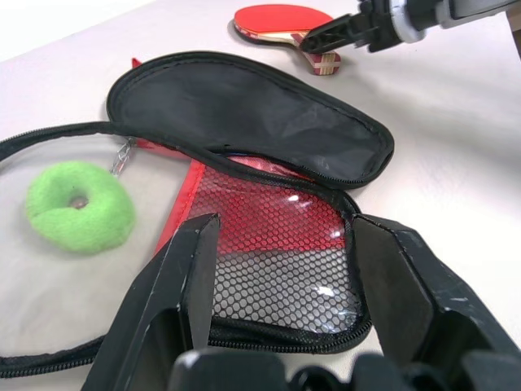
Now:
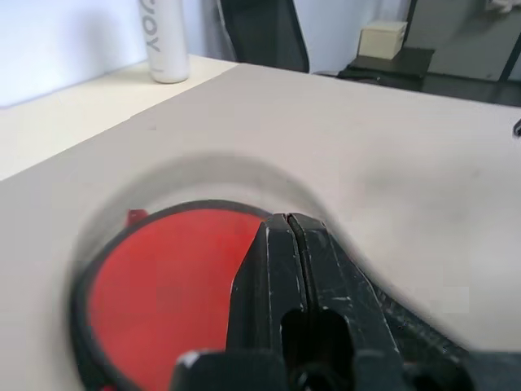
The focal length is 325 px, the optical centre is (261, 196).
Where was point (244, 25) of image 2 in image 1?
out of view
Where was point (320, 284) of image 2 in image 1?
on the gripper
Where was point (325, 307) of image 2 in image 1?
on the gripper
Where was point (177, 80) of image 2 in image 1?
out of view
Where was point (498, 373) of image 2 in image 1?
on the gripper
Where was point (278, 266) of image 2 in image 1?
on the gripper
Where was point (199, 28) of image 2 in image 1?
out of view
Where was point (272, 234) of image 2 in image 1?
on the gripper
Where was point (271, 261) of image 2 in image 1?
on the gripper
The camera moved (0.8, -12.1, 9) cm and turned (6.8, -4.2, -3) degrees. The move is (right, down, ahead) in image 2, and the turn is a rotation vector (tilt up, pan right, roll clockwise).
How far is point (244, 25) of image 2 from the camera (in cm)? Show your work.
Match in image 1: out of view, so can't triangulate
Depth by eye: about 93.4 cm
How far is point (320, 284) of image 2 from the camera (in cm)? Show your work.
Match in image 1: it moves with the camera, so can't triangulate
Depth by eye: about 6.4 cm
